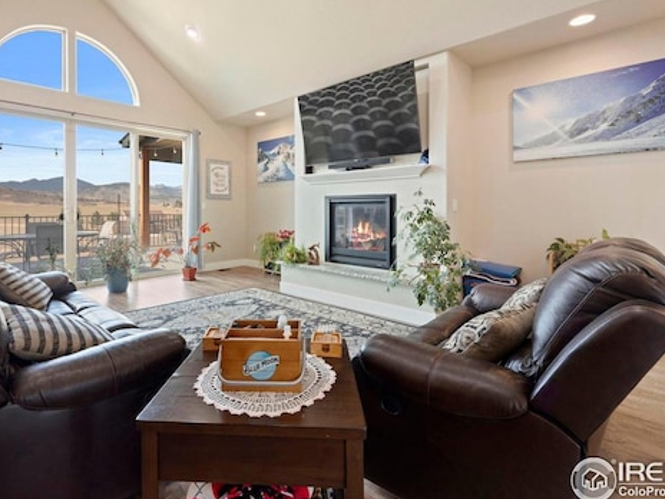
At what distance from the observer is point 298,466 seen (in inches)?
39.8

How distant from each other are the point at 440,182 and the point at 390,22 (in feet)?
5.27

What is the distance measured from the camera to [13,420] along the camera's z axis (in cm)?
103

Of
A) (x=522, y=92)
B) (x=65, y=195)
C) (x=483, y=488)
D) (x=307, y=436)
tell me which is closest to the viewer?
(x=307, y=436)

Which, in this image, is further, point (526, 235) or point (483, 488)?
point (526, 235)

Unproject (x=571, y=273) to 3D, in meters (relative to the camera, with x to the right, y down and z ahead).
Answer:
(0.76, 0.07, 1.29)

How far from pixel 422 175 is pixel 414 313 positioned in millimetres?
1387

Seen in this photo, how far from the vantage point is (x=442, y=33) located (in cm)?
336

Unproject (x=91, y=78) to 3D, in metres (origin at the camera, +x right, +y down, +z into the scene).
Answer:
(-3.32, -2.35, 4.40)

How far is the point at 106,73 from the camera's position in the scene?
15.0 feet

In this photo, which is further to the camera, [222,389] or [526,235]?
[526,235]

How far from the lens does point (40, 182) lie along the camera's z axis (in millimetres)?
4166

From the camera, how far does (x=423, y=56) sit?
363 centimetres

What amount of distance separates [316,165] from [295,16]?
169 cm

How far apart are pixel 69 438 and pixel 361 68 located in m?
4.00

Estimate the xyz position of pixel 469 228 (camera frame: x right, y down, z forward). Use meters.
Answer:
(1.43, -0.25, 4.09)

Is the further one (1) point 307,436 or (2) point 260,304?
(2) point 260,304

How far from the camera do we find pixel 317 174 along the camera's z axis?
4.46 meters

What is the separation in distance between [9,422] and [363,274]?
3.27 m

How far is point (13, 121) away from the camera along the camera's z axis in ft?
12.6

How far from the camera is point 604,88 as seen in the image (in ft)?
11.0

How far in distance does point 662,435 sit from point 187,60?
5.78 metres

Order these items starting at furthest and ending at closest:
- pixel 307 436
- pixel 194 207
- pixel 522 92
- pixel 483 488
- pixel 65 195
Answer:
pixel 194 207
pixel 65 195
pixel 522 92
pixel 483 488
pixel 307 436
